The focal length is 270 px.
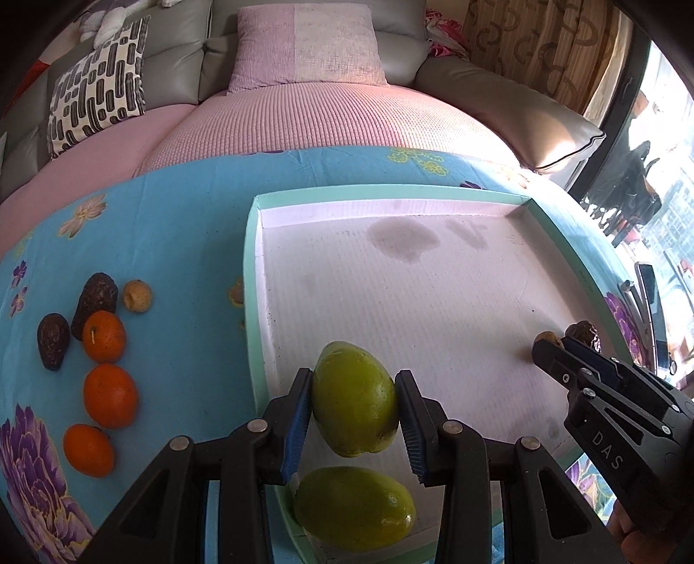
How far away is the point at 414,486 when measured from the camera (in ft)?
0.37

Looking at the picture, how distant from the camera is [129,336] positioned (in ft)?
0.44

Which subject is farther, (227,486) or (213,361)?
(213,361)

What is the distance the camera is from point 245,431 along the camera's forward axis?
71mm

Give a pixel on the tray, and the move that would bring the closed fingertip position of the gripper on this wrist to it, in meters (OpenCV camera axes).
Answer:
(250, 278), offset (-0.055, -0.050, 0.007)

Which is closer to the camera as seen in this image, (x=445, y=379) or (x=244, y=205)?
(x=445, y=379)

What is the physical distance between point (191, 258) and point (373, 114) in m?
0.38

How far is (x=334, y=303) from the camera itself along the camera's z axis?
0.546 ft

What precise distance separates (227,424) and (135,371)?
0.07m

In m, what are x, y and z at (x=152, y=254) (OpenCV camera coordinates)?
(-0.164, -0.042, 0.171)

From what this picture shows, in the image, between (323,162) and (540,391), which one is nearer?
(540,391)

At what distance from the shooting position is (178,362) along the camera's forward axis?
134 millimetres

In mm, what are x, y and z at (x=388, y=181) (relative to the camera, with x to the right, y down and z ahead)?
(38, -127, 251)

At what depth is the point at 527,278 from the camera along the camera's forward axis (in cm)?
20.5

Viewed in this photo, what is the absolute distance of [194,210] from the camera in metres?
0.20

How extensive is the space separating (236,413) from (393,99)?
582mm

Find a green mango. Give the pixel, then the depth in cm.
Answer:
[355,410], 9.5 cm

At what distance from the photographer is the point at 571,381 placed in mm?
106

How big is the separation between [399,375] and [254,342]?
6.8cm
